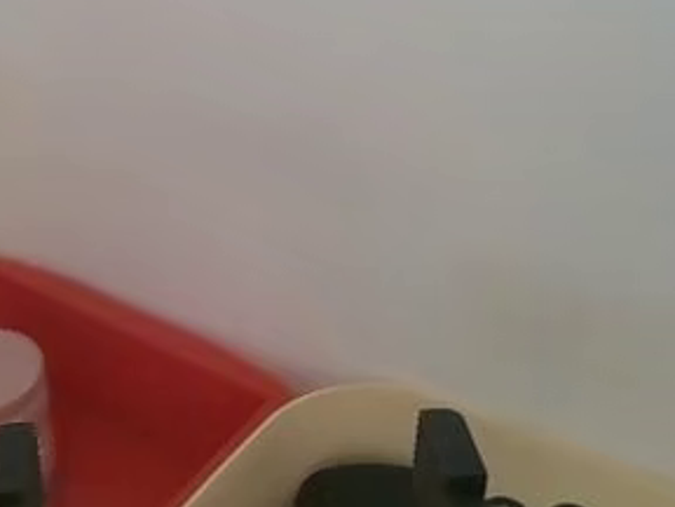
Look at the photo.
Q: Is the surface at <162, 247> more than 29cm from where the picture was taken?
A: yep
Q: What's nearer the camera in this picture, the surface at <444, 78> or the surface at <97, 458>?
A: the surface at <444, 78>
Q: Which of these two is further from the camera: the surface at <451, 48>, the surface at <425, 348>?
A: the surface at <425, 348>
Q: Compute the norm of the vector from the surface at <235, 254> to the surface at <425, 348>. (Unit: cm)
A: ~8.7cm
